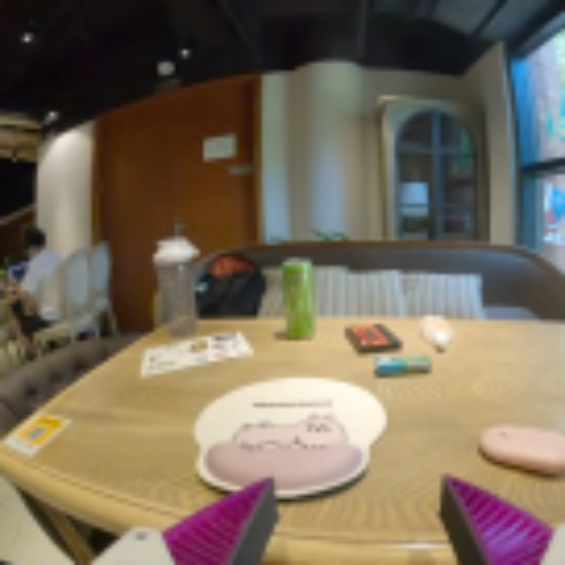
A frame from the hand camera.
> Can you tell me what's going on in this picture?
A gripper with purple ridged fingers faces a wooden table holding a mat with a cartoon animal on it, a green can, a clear bottle and other small items, in what looks like a café or lounge.
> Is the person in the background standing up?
No, they're seated.
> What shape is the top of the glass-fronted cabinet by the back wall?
The top of its glass front is curved into an arch.
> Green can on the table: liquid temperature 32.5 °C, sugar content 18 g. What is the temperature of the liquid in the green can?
The liquid in the green can is at 32.5 °C.
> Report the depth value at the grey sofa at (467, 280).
144 centimeters
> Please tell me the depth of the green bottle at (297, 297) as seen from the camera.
70 centimeters
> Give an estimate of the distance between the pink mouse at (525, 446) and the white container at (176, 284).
71 centimeters
